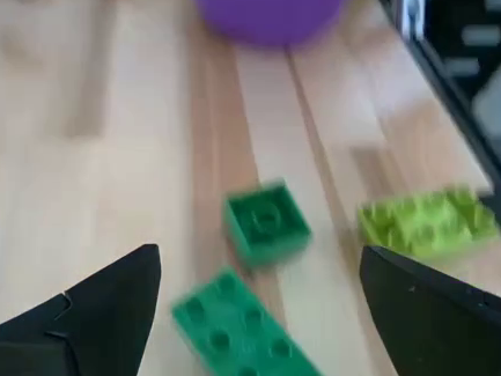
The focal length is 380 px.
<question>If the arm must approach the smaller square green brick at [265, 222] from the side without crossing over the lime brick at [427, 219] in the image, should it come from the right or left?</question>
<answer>left</answer>
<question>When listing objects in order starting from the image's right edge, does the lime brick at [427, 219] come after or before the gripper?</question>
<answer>before</answer>
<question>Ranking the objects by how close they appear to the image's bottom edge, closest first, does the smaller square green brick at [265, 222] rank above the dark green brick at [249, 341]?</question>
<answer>no</answer>
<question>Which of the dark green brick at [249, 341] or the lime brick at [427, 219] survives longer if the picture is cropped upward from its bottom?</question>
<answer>the lime brick</answer>
